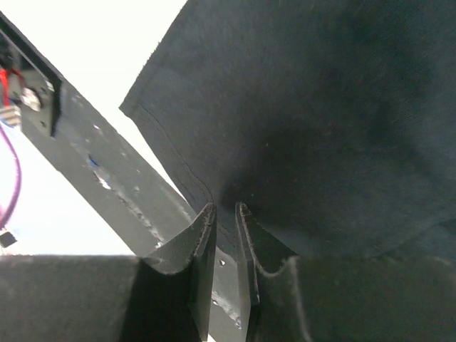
[request] Is the black fabric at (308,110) on the gripper's right or left side?
[reply] Right, no doubt.
[request] Measured only along the gripper's pointing direction, how far away from the fingertips is the black fabric? Use cm.
[reply] The black fabric is 1.6 cm ahead.
